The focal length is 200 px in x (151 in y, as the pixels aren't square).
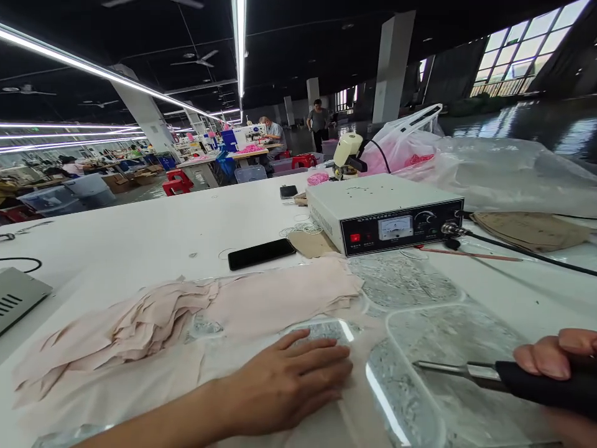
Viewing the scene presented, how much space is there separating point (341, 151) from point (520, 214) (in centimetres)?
59.0

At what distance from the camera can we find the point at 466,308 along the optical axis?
1.067ft

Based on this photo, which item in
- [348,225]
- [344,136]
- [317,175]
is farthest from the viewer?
[317,175]

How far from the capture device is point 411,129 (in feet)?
2.583

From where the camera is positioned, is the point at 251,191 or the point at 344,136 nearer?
the point at 344,136

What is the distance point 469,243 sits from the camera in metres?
0.480

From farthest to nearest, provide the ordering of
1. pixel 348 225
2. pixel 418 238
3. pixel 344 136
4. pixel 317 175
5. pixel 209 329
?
pixel 317 175
pixel 344 136
pixel 418 238
pixel 348 225
pixel 209 329

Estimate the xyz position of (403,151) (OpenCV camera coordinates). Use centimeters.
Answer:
(39.2, -36.9, 80.0)

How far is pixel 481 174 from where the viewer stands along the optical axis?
0.608 m

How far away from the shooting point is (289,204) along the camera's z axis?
0.782 meters

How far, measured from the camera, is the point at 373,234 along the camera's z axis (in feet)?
1.404

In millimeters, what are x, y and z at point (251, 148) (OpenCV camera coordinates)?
(-734, -1548, 2956)

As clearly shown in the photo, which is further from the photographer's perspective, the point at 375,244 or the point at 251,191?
the point at 251,191

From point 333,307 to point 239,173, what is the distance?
326.0cm

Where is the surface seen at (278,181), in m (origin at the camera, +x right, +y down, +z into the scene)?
(-0.109, -0.291, 1.003)

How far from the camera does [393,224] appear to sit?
428 millimetres

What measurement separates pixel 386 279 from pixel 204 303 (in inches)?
13.40

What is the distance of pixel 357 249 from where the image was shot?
0.435m

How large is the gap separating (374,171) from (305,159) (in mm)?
3354

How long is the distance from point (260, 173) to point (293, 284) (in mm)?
3202

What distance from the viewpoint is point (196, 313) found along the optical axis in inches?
13.21

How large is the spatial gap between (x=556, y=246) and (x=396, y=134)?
64.0 centimetres
